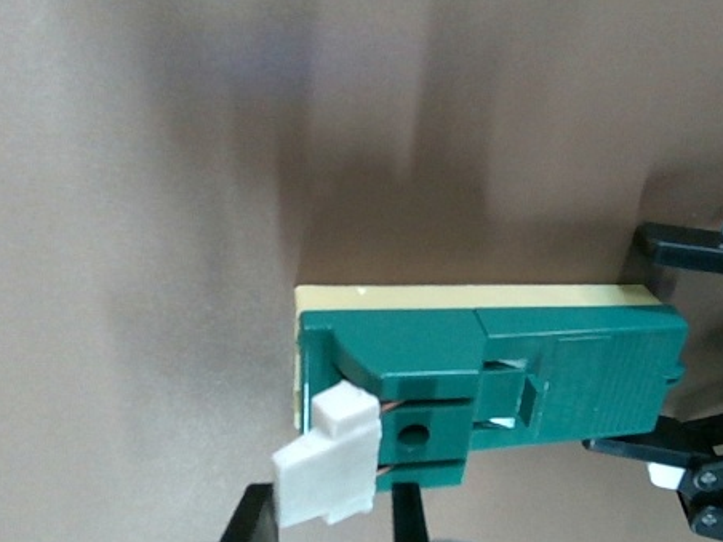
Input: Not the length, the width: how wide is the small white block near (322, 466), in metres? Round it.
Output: roughly 0.03 m
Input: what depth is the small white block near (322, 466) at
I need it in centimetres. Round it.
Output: 15 cm from the camera.
